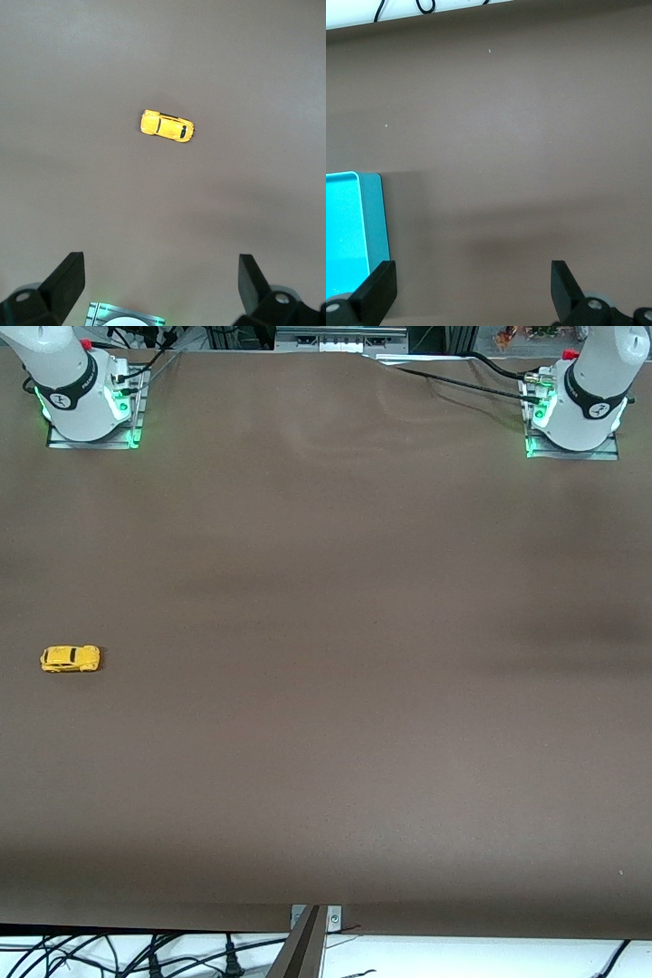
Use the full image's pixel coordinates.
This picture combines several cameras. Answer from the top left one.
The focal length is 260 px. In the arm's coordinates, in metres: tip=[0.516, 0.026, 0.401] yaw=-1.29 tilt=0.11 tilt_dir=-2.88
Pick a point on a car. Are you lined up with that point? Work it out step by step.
Car: pixel (167, 125)
Going straight down, the gripper lands at: (174, 149)
Gap right in the image ≈ -0.012 m
Gap up in the image ≈ 0.053 m
Image right, in the arm's axes = (cos(yaw), sin(yaw)) = (cos(-1.29), sin(-1.29)) = (0.277, -0.961)
Image up, in the arm's axes = (-sin(yaw), cos(yaw)) = (0.961, 0.277)
Move = gap right * image right + gap up * image up = -0.012 * (0.277, -0.961) + 0.053 * (0.961, 0.277) = (0.048, 0.026) m
Goal = tip + move = (0.516, 0.026) + (0.048, 0.026) = (0.564, 0.052) m
Length of the move = sqrt(0.048^2 + 0.026^2) = 0.055 m
Lined up (within 0.02 m)? 0.055 >= 0.02, so no
